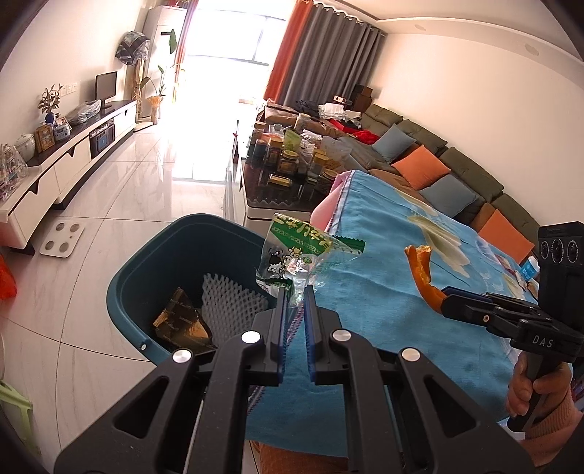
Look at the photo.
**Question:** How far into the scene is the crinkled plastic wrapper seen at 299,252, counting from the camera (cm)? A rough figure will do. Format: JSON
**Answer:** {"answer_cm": 14}

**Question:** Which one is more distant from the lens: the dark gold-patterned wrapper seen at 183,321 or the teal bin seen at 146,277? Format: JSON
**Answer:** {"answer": "dark gold-patterned wrapper"}

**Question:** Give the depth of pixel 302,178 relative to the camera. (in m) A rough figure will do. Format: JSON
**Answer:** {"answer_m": 1.10}

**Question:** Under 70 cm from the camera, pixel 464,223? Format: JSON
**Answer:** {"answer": false}

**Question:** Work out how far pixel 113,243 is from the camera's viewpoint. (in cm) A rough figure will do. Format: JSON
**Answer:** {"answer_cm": 96}

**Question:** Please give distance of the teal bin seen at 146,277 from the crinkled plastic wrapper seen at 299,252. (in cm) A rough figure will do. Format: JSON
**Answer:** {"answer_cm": 20}

